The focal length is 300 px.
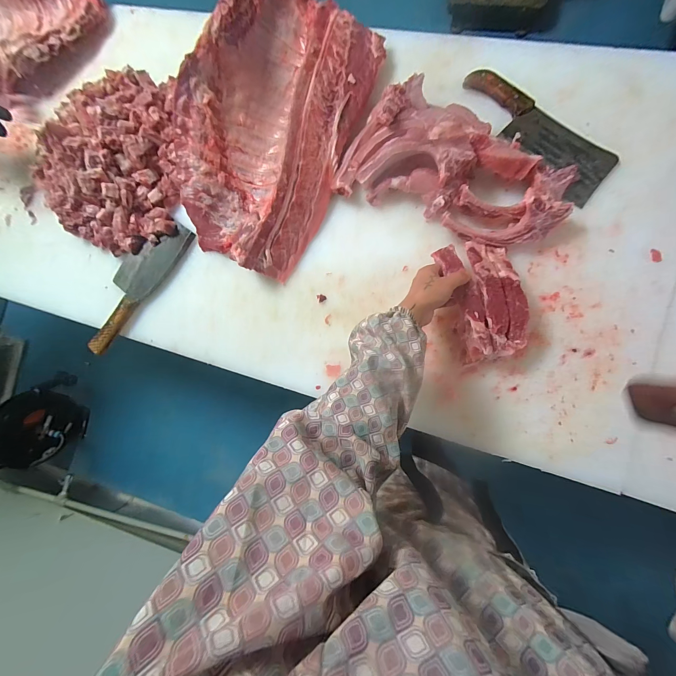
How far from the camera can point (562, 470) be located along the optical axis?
0.54 m

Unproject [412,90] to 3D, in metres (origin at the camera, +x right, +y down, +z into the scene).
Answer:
(0.142, -0.472, 0.574)

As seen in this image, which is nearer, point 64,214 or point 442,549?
point 442,549

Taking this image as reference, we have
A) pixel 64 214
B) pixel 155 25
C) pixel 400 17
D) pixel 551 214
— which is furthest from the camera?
pixel 400 17

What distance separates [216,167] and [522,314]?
65.0 cm

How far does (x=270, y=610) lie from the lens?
0.570 ft

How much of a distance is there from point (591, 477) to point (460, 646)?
52.2 cm

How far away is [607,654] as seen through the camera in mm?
238

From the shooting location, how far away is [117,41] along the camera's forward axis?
750 mm

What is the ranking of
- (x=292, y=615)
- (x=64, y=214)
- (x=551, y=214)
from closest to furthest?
(x=292, y=615) < (x=551, y=214) < (x=64, y=214)

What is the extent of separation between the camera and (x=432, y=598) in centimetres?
20.4

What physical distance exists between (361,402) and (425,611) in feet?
0.63

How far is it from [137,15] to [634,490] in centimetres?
146.0

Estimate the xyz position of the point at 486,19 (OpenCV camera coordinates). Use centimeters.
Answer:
(71.1, -152.6, 144.6)

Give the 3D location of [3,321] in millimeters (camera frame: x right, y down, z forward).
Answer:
(-1919, -97, 1732)

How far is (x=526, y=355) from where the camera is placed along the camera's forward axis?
1.868ft

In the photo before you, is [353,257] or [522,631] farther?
[353,257]

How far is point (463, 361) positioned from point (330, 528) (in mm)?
421

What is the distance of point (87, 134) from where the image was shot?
636 mm

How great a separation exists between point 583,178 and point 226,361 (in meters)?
0.79

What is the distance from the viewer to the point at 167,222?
674mm

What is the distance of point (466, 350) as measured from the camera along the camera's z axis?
0.56m

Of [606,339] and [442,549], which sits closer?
[442,549]
